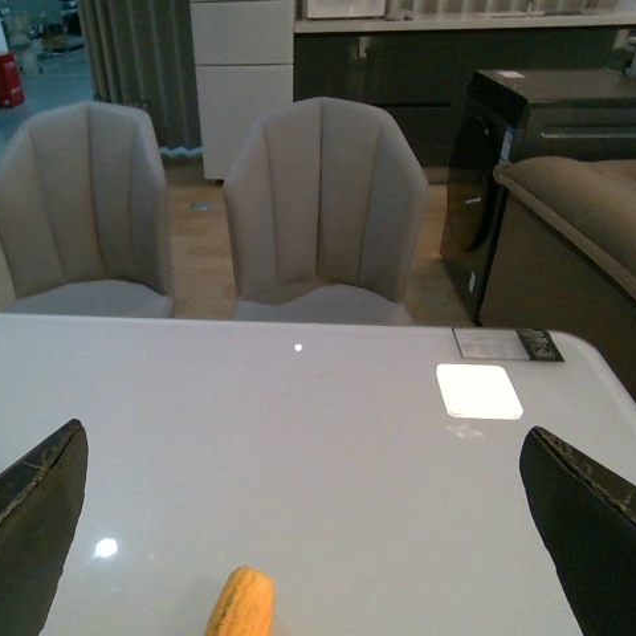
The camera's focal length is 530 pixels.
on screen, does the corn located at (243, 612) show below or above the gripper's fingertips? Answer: In the photo, the corn located at (243, 612) is below the gripper's fingertips.
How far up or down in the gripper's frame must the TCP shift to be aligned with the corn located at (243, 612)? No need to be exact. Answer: Go 30 centimetres down.
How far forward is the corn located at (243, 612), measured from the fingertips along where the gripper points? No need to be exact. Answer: Something like 15 centimetres.
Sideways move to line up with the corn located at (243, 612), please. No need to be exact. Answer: My estimate is 2 centimetres left.
